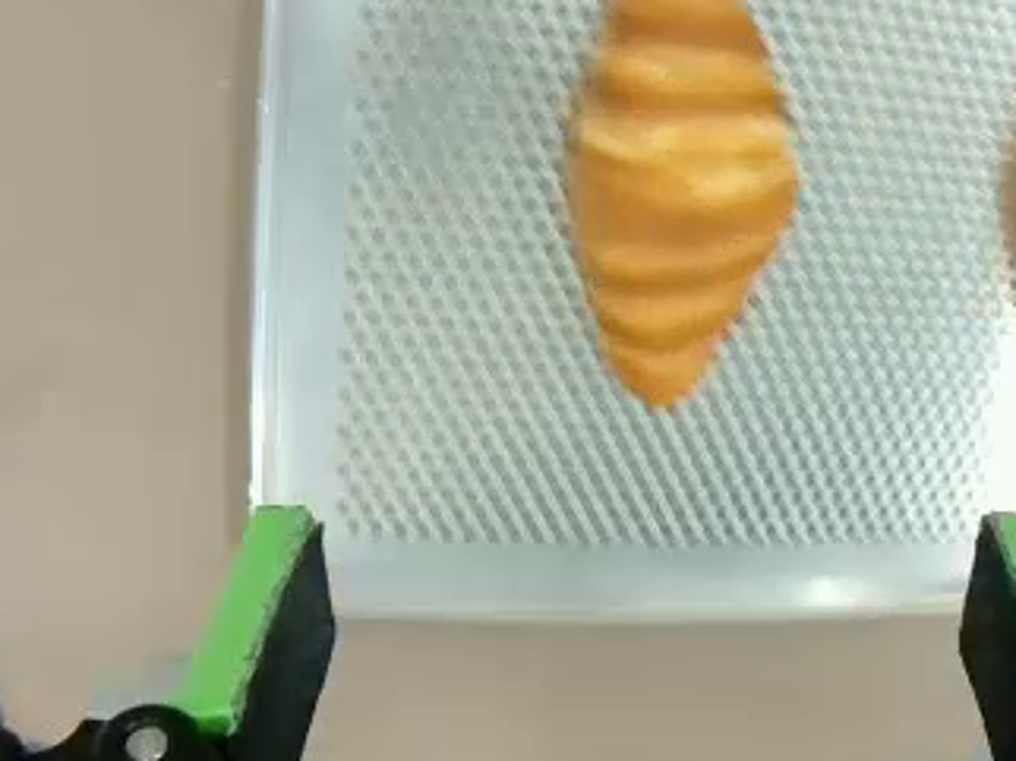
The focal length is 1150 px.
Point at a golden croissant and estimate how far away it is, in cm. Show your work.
Location: (686, 187)
Edges: (569, 172), (796, 172)
Size in the image = 796 − 569 = 227 px
Real size ≈ 6.9 cm
Distance from the camera = focal length × real size ÷ size in the image = 1150 × 6.9 ÷ 227 = 35.0 cm
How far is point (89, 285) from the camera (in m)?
0.351
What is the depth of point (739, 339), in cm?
39.5
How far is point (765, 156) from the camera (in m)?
0.338
